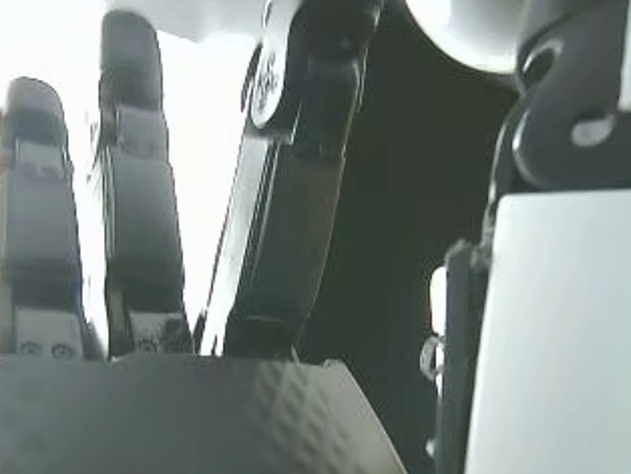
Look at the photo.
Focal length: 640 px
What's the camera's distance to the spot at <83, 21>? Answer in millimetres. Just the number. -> 367
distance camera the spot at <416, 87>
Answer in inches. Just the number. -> 25.8
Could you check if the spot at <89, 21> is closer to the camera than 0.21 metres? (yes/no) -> no
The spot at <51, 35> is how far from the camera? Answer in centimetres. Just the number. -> 35.8
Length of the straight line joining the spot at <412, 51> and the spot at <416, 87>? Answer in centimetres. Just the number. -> 3.4
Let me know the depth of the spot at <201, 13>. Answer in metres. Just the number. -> 0.429
